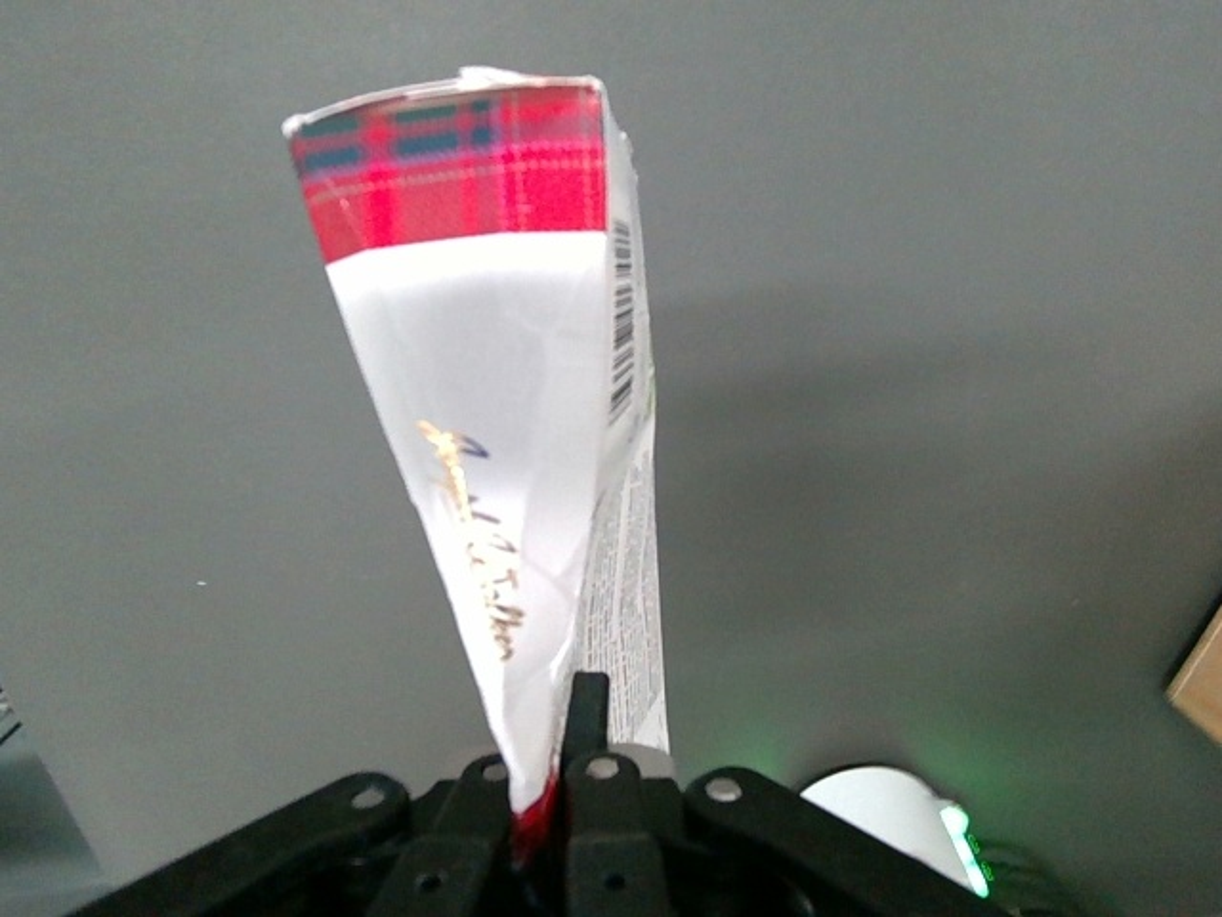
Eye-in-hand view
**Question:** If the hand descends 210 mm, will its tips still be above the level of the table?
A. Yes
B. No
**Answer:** A.

